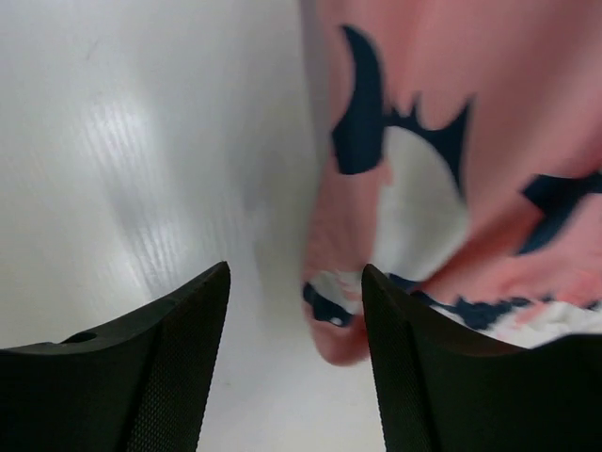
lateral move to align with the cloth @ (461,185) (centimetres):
6.8 to the right
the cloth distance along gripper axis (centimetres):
2.5
